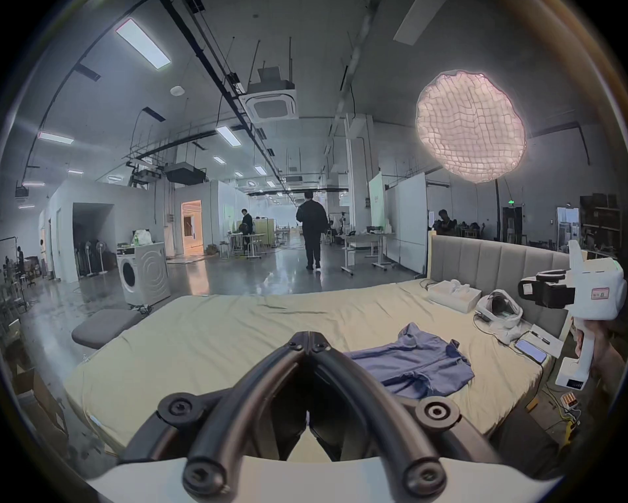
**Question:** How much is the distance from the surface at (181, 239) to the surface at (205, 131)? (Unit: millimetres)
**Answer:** around 4479 millimetres

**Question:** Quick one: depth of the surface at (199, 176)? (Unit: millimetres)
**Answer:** around 6123 millimetres

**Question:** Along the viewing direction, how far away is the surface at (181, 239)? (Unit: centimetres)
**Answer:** around 642.0 centimetres

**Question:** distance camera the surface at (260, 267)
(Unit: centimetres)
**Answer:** around 452.2 centimetres

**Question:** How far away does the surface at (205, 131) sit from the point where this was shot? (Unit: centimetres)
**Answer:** around 391.4 centimetres

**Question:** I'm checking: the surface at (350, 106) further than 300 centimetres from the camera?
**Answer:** yes

